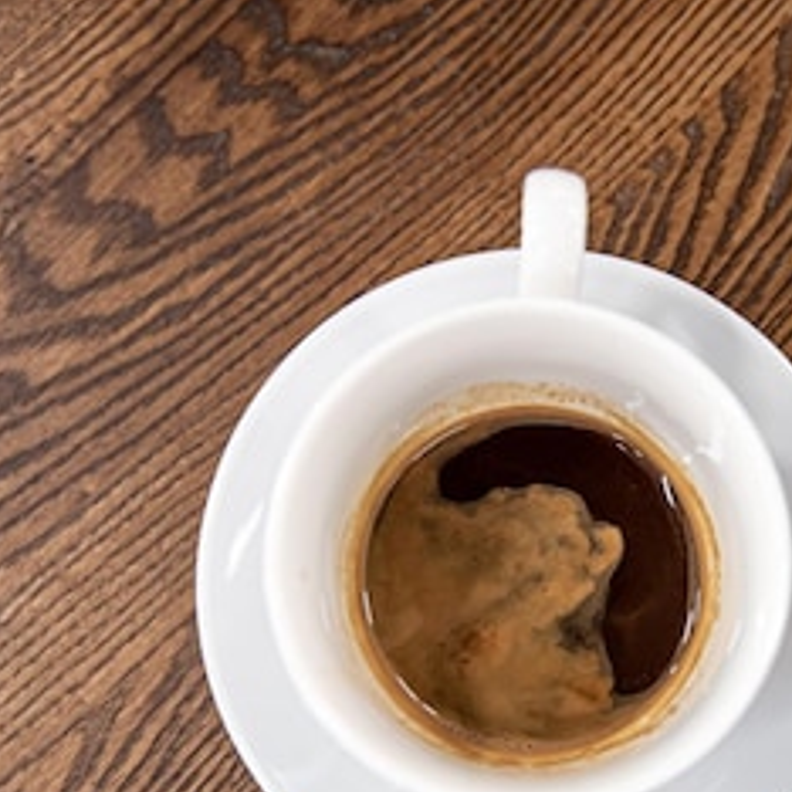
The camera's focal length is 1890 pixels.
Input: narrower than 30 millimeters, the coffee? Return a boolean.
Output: False
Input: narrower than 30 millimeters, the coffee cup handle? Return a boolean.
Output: True
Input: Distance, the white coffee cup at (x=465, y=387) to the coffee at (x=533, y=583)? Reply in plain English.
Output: I'd say 46 millimeters.
